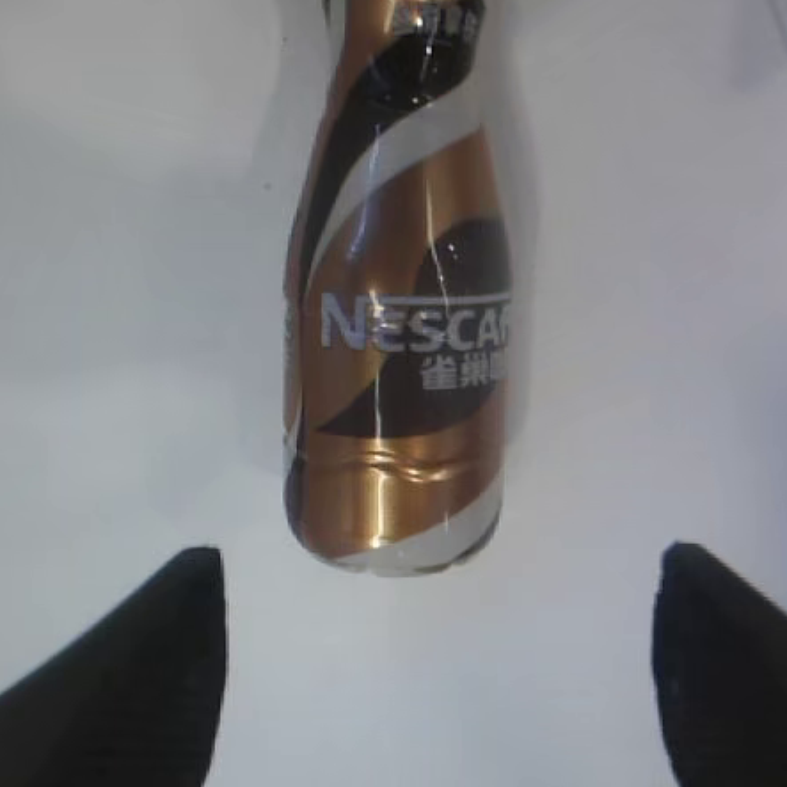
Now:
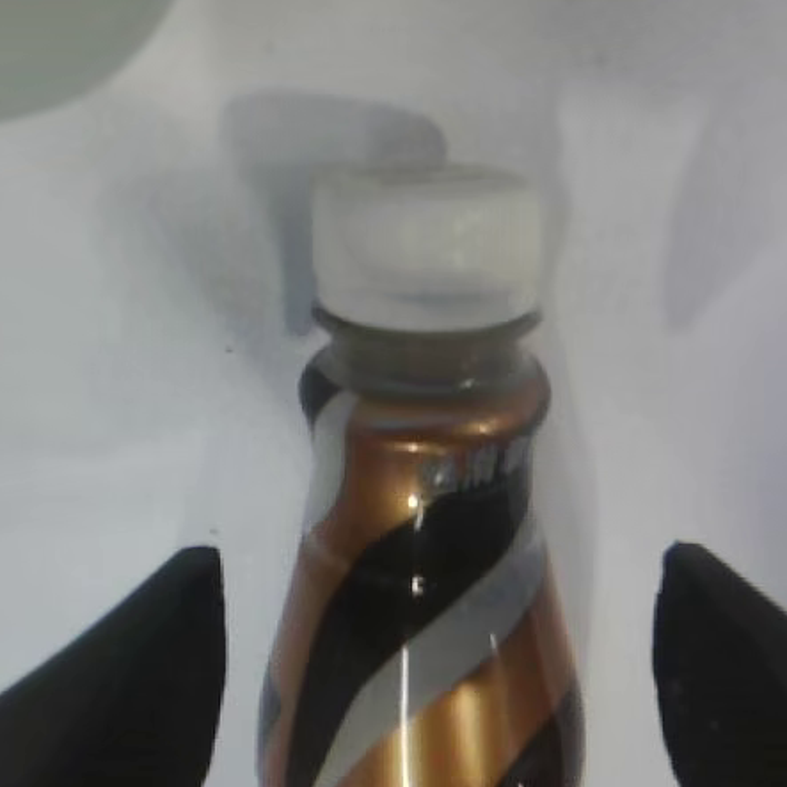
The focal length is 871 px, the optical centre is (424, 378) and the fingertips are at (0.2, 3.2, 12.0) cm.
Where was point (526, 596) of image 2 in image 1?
[464, 130]
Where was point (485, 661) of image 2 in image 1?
[432, 156]
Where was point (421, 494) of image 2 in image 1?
[391, 31]
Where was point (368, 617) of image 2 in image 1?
[355, 120]
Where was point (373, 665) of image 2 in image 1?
[357, 154]
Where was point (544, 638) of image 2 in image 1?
[475, 169]
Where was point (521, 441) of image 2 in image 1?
[458, 18]
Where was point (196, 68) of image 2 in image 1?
out of view
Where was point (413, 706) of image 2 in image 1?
[378, 174]
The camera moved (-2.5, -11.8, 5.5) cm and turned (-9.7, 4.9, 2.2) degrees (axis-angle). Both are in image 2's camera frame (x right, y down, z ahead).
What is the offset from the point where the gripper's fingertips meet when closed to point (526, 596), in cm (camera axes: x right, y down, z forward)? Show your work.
In image 1: (464, 130)
Lens distortion: small
Without the rotation = (464, 130) rotated by (9.7, -4.9, -2.2) degrees = (376, -39)
Disparity in y = -39 - 596 = -635 px
Pixels from centre = -39 - 378 = -417 px
Depth = (focal length * move down - pixels from centre * move ahead) / disparity = (871 * (-11.8) - (-417) * 5.5) / (-635) = (-10277.8 - (-2293.5)) / (-635) = -7984.3 / (-635) = 12.6 cm
Right of the camera = (x - centre x) * depth / focal length = (526 - 424) * 12.6 / 871 = 1.5 cm
Down from the camera = (y - centre y) * depth / focal length = (596 - 378) * 12.6 / 871 = 3.2 cm
Offset = (right, down, depth) - fingertips = (1.5, 3.2, 12.6) - (0.2, 3.2, 12.0) = (1.3, 0.0, 0.6) cm
Between the fingers? maybe
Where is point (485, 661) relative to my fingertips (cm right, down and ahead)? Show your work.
In image 1: (432, 156)
Lens distortion: small
Without the rotation = (432, 156) rotated by (9.7, -4.9, -2.2) degrees = (343, -10)
Disparity in y = -10 - 661 = -671 px
Pixels from centre = -10 - 378 = -388 px
Depth = (focal length * move down - pixels from centre * move ahead) / disparity = (871 * (-11.8) - (-388) * 5.5) / (-671) = (-10277.8 - (-2134)) / (-671) = -8143.8 / (-671) = 12.1 cm
Right of the camera = (x - centre x) * depth / focal length = (485 - 424) * 12.1 / 871 = 0.8 cm
Down from the camera = (y - centre y) * depth / focal length = (661 - 378) * 12.1 / 871 = 3.9 cm
Offset = (right, down, depth) - fingertips = (0.8, 3.9, 12.1) - (0.2, 3.2, 12.0) = (0.6, 0.7, 0.1) cm
Between the fingers? yes
